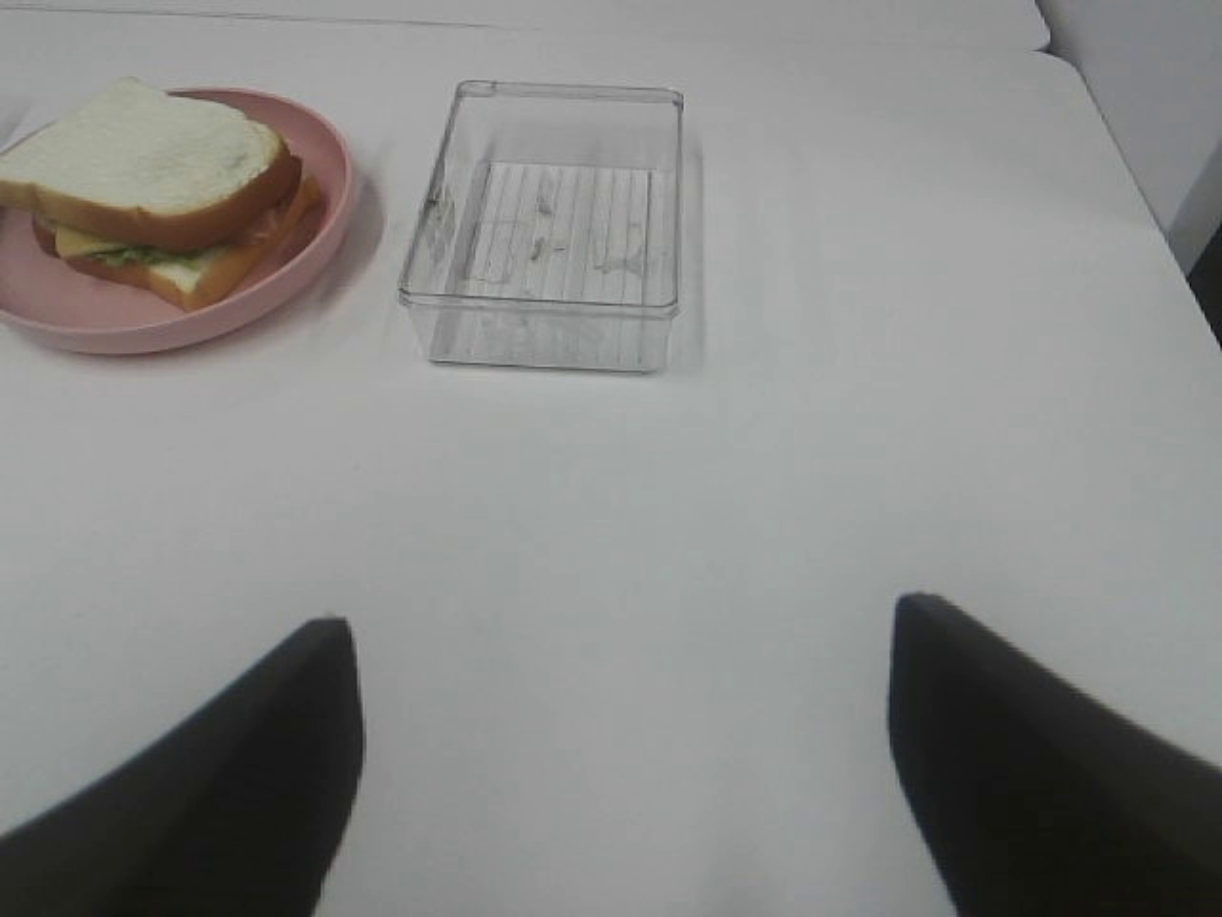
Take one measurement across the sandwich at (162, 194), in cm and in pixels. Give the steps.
Actual span ≈ 13.3 cm
Edges: (79, 107), (243, 278)
Apparent span = √((243 − 79)² + (278 − 107)²) = 237 px
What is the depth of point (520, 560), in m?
0.407
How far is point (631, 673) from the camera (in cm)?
37.3
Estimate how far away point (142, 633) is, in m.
0.384
